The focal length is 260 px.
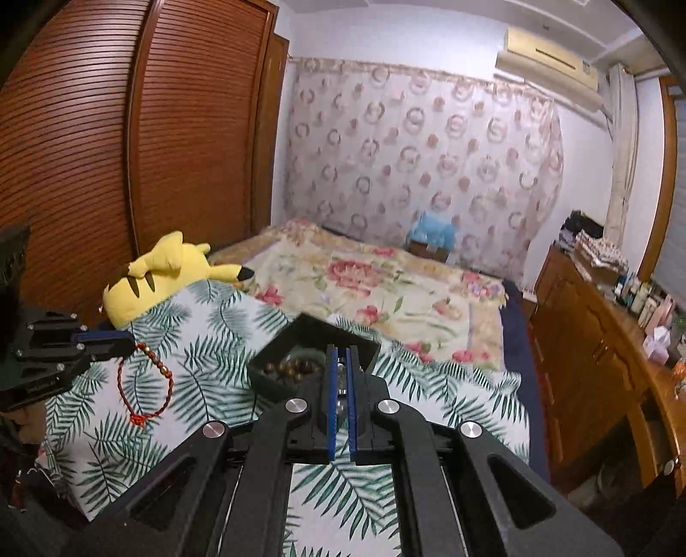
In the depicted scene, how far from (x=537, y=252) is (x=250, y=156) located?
2.168 metres

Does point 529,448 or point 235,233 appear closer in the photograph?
point 529,448

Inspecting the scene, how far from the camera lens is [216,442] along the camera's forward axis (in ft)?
0.194

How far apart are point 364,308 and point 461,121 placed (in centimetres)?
163.6

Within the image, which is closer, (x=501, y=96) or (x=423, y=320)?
(x=423, y=320)

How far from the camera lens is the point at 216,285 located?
0.518 metres

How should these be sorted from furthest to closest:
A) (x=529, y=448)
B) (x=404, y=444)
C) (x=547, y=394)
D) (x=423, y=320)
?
1. (x=547, y=394)
2. (x=423, y=320)
3. (x=529, y=448)
4. (x=404, y=444)

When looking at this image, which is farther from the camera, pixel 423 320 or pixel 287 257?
pixel 287 257

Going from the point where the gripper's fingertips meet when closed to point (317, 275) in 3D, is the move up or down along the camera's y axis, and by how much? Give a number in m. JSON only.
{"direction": "up", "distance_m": 0.099}

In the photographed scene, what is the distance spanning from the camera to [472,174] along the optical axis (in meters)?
1.691

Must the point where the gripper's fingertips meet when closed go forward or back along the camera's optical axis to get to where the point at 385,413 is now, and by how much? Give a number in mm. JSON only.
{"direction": "back", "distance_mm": 54}

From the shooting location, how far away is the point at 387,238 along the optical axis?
2178 millimetres

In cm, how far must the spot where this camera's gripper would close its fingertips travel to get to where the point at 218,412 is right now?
25.4

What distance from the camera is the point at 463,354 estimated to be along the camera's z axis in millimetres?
835

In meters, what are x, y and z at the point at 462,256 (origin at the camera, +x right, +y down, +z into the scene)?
(0.973, -0.261, 1.966)

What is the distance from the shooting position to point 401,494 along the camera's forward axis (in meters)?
0.049

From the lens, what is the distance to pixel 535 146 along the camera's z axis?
1.349 m

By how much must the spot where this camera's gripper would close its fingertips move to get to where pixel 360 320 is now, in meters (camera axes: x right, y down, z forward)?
(0.065, 0.075, 0.805)

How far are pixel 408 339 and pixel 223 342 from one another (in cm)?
64.8

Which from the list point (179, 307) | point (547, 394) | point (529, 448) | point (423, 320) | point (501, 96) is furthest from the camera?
point (501, 96)

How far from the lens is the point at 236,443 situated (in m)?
0.066

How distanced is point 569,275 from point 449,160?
1207 millimetres

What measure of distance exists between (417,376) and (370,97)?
2.107 meters

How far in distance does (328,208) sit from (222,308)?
195.6 cm

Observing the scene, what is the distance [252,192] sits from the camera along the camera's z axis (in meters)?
1.391

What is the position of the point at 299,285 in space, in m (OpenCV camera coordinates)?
(-0.173, -0.013, 1.078)

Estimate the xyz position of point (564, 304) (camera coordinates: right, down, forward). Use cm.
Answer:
(144.2, 9.8, 126.1)
